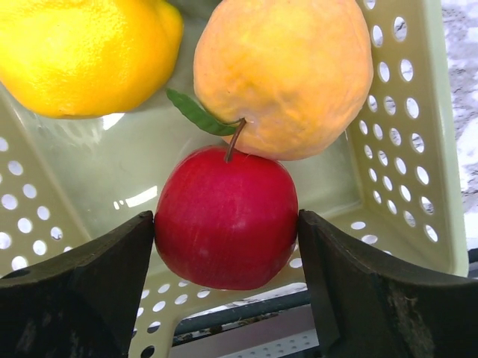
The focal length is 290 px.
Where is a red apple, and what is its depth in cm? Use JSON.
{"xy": [226, 215], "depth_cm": 11.9}
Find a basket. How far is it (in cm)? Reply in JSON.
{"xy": [80, 177], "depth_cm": 18.8}
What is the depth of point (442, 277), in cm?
6.4
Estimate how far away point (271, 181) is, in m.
0.129
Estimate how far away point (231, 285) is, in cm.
12.8
